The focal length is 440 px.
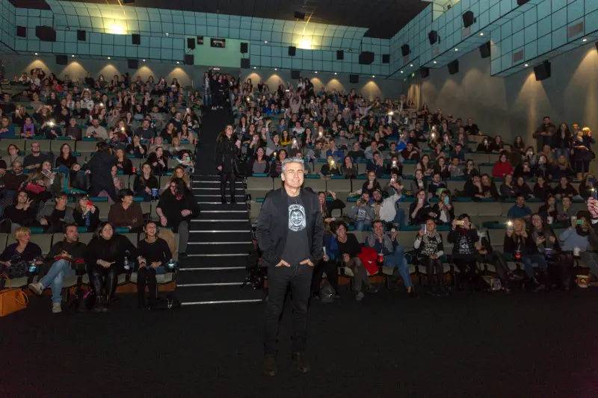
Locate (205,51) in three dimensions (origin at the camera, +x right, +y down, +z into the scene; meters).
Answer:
(-5.17, -8.17, 24.28)

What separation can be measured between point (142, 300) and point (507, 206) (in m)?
8.09

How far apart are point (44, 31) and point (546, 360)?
25.9 meters

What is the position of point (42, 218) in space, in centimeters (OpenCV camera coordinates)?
(-425, 32, 726)

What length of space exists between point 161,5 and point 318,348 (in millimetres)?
21968

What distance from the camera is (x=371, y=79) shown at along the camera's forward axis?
84.3ft

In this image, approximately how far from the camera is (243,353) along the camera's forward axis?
4047mm

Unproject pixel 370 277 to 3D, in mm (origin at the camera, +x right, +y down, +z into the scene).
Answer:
(1269, 1395, 7773)

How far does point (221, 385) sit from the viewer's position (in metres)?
3.34

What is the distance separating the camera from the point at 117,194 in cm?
854

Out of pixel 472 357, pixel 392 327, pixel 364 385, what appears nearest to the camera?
pixel 364 385

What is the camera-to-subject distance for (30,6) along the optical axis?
22.2 m

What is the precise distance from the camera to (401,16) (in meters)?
21.5

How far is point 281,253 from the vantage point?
3572mm

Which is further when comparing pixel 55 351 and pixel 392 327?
pixel 392 327

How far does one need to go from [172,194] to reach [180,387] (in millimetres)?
4865

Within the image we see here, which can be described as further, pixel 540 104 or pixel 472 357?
pixel 540 104

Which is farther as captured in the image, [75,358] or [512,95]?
[512,95]

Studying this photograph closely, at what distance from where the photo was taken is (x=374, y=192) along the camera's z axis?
8.96 meters

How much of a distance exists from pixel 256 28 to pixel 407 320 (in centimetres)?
2210

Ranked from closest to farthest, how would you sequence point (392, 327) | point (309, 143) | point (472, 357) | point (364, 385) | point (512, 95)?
1. point (364, 385)
2. point (472, 357)
3. point (392, 327)
4. point (309, 143)
5. point (512, 95)

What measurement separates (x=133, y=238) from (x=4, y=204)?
2.54 meters

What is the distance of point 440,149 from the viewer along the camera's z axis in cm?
1265
